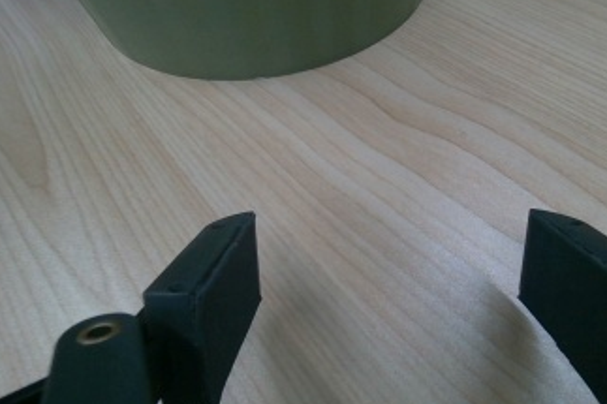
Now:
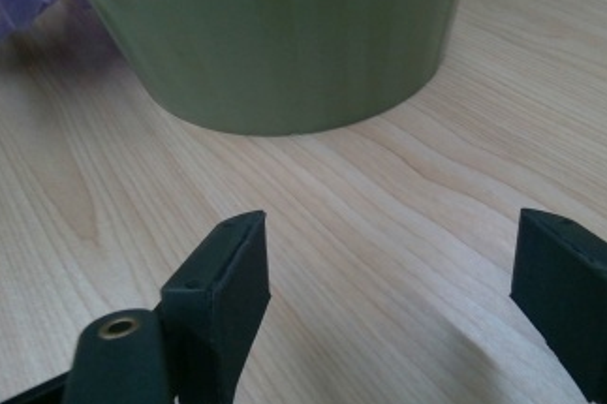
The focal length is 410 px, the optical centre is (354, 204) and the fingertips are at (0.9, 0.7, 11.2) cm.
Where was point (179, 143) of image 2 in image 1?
[138, 89]
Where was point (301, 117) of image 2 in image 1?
[265, 61]
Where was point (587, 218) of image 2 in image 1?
[566, 159]
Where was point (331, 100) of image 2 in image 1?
[295, 39]
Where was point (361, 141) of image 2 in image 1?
[330, 84]
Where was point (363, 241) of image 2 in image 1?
[326, 185]
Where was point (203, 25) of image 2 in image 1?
out of view
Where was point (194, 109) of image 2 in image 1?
[152, 54]
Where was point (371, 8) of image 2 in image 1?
out of view
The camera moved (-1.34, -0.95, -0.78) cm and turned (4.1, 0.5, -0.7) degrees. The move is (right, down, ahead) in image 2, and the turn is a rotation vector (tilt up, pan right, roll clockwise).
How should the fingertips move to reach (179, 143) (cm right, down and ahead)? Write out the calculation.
Same point in image 1: (138, 89)
Lens distortion: small
Corrected for the turn = (138, 89) rotated by (-4.1, -0.5, 0.7) degrees = (138, 117)
Shift in x = 138 - 179 = -41 px
Pixels from centre = 138 - 354 = -216 px
Depth = (focal length * move right - pixels from centre * move ahead) / shift = (410 * (-1.34) - (-216) * (-0.78)) / (-41) = (-549.4 - 168.48) / (-41) = -717.88 / (-41) = 17.5 cm
Right of the camera = (x - centre x) * depth / focal length = (179 - 354) * 17.5 / 410 = -7.5 cm
Down from the camera = (y - centre y) * depth / focal length = (143 - 204) * 17.5 / 410 = -2.6 cm
From the fingertips = (right, down, depth) - fingertips = (-7.5, -2.6, 17.5) - (0.9, 0.7, 11.2) = (-8.4, -3.3, 6.3) cm
If I closed now, would that point be between the fingertips? no
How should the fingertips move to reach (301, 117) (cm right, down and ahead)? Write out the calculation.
Same point in image 1: (265, 61)
Lens distortion: small
Corrected for the turn = (265, 61) rotated by (-4.1, -0.5, 0.7) degrees = (265, 92)
Shift in x = 265 - 301 = -36 px
Pixels from centre = 265 - 354 = -89 px
Depth = (focal length * move right - pixels from centre * move ahead) / shift = (410 * (-1.34) - (-89) * (-0.78)) / (-36) = (-549.4 - 69.42) / (-36) = -618.82 / (-36) = 17.2 cm
Right of the camera = (x - centre x) * depth / focal length = (301 - 354) * 17.2 / 410 = -2.2 cm
Down from the camera = (y - centre y) * depth / focal length = (117 - 204) * 17.2 / 410 = -3.6 cm
From the fingertips = (right, down, depth) - fingertips = (-2.2, -3.6, 17.2) - (0.9, 0.7, 11.2) = (-3.1, -4.3, 6.0) cm
If I closed now, would that point be between the fingertips? no
